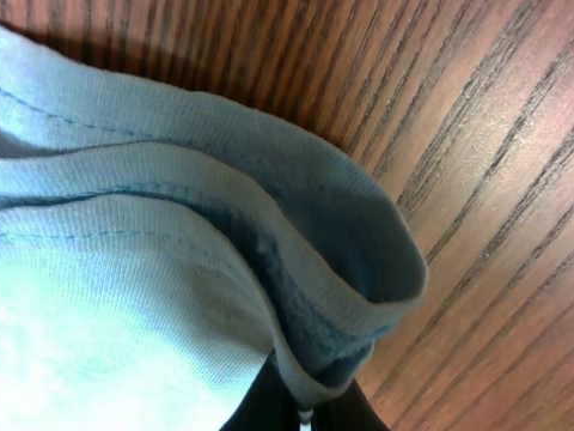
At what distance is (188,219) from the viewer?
3.15 inches

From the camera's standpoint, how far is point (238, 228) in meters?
0.081

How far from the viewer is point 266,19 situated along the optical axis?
0.210ft

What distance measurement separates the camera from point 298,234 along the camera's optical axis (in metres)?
0.081

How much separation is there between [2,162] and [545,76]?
0.339 feet

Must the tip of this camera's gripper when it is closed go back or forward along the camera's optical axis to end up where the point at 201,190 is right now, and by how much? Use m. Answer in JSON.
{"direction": "back", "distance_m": 0.017}

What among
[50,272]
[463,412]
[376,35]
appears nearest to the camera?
[376,35]

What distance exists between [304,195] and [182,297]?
0.038m

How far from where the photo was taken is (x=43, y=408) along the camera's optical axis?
125 millimetres

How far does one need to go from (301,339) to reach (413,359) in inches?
1.75

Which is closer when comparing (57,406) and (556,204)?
(556,204)

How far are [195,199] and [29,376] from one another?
8.3 cm

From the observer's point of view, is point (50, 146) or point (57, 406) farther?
point (57, 406)

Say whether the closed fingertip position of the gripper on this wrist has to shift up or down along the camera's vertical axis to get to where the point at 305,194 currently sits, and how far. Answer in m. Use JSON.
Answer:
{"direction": "up", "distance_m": 0.039}

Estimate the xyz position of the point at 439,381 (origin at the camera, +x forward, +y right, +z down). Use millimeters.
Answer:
(114, 46, 50)

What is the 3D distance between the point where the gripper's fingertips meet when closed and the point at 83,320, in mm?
55

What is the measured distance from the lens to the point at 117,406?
12.1 centimetres

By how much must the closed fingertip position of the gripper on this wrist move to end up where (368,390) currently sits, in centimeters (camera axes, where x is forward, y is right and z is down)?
(2.3, 2.1, 1.9)

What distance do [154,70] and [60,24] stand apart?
16 millimetres

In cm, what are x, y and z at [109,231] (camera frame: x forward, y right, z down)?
(8.2, -3.7, 0.3)

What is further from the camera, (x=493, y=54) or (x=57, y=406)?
(x=57, y=406)

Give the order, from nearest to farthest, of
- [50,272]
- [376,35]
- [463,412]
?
[376,35] → [50,272] → [463,412]

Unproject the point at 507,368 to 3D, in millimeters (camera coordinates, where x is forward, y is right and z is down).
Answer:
(109, 64, 44)

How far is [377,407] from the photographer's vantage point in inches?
4.82

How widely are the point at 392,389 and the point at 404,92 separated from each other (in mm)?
90

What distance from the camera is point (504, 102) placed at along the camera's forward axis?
0.225ft

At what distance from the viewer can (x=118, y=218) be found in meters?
0.081
